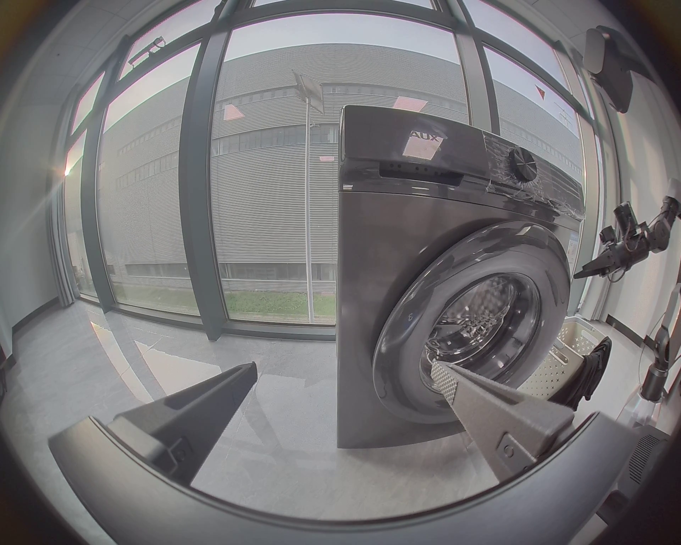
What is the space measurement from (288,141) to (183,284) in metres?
1.08

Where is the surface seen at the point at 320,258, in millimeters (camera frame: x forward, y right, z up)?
(939, -101, 74)

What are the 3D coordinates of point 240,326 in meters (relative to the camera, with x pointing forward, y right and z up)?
(1.020, -0.604, -0.332)

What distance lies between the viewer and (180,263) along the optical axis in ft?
3.08

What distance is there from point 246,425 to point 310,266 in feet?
2.49

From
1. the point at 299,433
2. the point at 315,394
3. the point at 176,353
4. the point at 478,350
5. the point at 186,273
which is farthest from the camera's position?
the point at 186,273

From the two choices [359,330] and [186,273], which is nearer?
[359,330]

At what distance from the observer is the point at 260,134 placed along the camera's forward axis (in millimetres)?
736

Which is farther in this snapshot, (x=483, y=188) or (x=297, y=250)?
(x=297, y=250)

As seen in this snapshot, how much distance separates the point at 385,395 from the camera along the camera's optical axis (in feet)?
1.00

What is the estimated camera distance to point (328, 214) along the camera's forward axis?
34.24 inches

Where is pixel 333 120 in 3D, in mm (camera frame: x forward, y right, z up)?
(719, -28, 722)

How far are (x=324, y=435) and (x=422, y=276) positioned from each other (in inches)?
24.83

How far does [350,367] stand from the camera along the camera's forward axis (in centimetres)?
31.5

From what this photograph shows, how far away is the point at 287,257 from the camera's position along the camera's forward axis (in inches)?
36.94

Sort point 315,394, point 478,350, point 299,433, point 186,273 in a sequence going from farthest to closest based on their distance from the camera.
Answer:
1. point 186,273
2. point 315,394
3. point 299,433
4. point 478,350

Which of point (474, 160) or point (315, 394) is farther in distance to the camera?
point (315, 394)

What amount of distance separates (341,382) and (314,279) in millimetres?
685

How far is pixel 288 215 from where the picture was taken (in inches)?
34.32

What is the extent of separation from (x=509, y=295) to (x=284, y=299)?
0.99 meters

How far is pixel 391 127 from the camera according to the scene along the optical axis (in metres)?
0.19

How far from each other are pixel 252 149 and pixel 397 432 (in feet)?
4.17

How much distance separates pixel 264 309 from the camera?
1039 mm
